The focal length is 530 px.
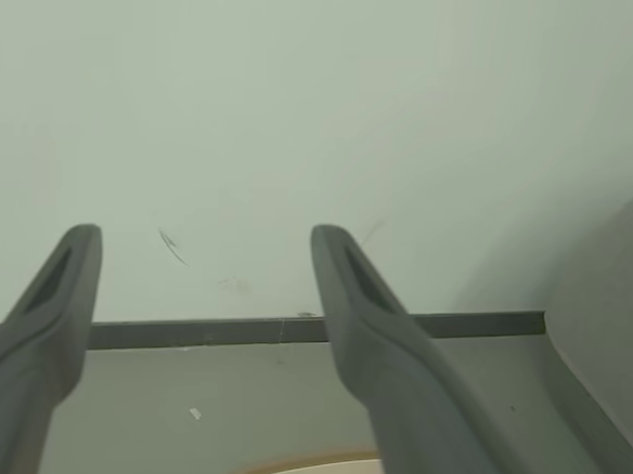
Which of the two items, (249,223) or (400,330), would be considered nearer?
(400,330)

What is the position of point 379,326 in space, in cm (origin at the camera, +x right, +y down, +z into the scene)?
(0.9, 1.3, 8.5)

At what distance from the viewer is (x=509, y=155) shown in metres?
0.656

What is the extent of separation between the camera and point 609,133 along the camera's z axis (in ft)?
2.188

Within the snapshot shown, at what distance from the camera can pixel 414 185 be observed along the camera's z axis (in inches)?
25.76

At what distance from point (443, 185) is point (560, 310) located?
19.3 centimetres

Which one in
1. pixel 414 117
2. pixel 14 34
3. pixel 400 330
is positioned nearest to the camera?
pixel 400 330

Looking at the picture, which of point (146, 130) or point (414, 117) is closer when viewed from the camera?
point (146, 130)

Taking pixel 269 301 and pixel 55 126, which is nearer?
pixel 55 126

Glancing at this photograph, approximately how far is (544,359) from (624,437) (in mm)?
193

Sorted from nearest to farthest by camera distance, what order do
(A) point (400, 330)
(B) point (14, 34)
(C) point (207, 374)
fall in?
(A) point (400, 330)
(B) point (14, 34)
(C) point (207, 374)

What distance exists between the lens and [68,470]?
1.826 feet

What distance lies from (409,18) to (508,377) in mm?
506

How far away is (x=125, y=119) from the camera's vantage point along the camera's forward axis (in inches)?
20.51

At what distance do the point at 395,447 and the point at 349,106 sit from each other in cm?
52.1

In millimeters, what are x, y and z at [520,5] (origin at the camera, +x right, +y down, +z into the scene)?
(204, -231, 544)

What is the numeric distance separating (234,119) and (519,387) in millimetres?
523

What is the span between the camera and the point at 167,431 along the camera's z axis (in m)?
0.620

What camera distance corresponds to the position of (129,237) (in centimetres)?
61.0

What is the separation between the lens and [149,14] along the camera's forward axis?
0.463 m

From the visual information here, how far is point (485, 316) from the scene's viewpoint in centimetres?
82.8

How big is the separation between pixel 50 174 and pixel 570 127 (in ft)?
1.933

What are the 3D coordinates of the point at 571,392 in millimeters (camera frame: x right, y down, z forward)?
(288, 175, 687)
